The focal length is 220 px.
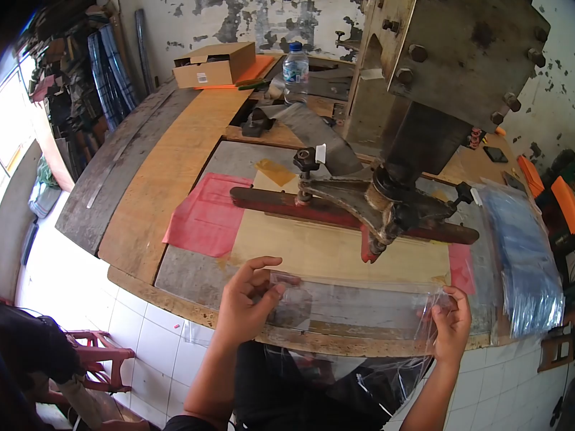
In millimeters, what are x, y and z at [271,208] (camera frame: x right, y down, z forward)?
(-26, -12, 364)

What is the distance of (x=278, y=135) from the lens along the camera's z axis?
54.7cm

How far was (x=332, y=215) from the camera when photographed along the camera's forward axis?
0.35 meters

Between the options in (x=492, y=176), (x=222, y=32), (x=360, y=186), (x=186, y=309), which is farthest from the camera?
(x=222, y=32)

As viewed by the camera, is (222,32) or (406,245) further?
(222,32)

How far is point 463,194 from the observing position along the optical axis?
0.24m

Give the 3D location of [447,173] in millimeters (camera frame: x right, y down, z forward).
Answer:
(470, -125, 524)

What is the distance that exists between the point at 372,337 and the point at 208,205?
405 mm

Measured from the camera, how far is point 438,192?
0.45 m

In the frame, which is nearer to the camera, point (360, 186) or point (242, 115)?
point (360, 186)

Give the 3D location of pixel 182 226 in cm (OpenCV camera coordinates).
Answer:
(-21.7, 2.3, 41.8)

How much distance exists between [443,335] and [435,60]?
1.237 ft

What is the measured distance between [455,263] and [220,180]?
55.7 cm

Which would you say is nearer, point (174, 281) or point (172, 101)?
point (174, 281)

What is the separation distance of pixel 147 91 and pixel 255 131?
169.3 cm

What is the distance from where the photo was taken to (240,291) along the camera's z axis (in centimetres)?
28.7

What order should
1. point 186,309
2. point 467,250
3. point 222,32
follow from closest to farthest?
point 186,309
point 467,250
point 222,32

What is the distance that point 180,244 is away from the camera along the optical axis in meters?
0.40

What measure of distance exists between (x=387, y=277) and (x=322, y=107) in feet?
1.72

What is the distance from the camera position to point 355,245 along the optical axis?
15.57 inches

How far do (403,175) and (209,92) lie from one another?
751mm

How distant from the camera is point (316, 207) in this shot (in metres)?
0.35

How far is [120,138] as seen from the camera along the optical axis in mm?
597
